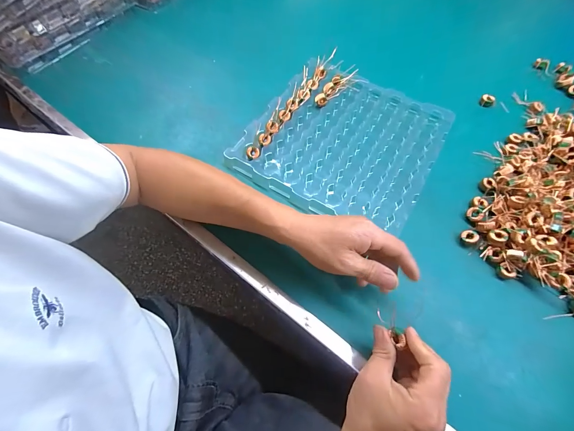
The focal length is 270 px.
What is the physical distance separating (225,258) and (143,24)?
1.967 ft

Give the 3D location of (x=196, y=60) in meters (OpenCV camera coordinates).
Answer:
(-0.193, -0.331, 0.578)

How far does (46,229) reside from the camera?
0.807 feet

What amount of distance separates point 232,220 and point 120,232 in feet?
3.319

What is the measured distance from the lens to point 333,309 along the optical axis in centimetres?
34.4

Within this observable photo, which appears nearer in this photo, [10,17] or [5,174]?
[5,174]

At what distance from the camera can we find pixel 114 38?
59.0 cm

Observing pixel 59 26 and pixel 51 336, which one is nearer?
pixel 51 336

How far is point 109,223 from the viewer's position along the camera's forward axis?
1132 millimetres

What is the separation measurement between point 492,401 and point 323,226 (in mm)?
272

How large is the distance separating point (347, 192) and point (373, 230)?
4.78 inches

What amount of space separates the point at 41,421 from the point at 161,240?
0.996m

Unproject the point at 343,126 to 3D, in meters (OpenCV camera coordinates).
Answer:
(0.096, -0.152, 0.463)

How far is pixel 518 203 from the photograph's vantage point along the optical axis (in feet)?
1.214

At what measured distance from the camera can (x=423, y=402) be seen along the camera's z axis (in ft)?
0.757

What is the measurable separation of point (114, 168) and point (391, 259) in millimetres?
323

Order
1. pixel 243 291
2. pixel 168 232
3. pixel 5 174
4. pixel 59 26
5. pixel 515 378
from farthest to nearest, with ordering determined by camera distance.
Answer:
1. pixel 168 232
2. pixel 243 291
3. pixel 59 26
4. pixel 515 378
5. pixel 5 174

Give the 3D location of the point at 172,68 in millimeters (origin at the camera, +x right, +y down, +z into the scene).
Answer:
(-237, -306, 562)

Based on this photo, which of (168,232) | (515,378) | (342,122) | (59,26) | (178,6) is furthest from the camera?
(168,232)

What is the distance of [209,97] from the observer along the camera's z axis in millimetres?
537

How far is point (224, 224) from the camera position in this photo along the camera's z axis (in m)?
0.358

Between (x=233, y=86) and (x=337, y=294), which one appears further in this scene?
(x=233, y=86)

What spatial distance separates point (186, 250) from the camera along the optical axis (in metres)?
1.098
